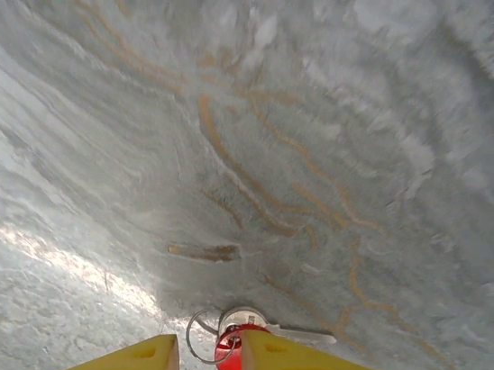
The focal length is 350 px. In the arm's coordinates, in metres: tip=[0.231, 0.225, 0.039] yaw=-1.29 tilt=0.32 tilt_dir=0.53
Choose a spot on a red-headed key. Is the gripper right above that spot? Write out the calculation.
Red-headed key: pixel (231, 362)
Going straight down, the gripper lands at: (216, 308)
Error right in the image ~ 0.005 m
Error up in the image ~ -0.018 m
Image right, in the arm's axes = (cos(yaw), sin(yaw)) = (cos(-1.29), sin(-1.29)) = (0.277, -0.961)
Image up, in the arm's axes = (-sin(yaw), cos(yaw)) = (0.961, 0.277)
Move = error right * image right + error up * image up = 0.005 * (0.277, -0.961) + (-0.018) * (0.961, 0.277) = (-0.016, -0.010) m
Goal = tip + move = (0.231, 0.225) + (-0.016, -0.010) = (0.215, 0.215) m
Length of the move = sqrt((-0.016)**2 + (-0.010)**2) = 0.019 m
Lined up (within 0.02 m)? 0.019 < 0.02, so yes
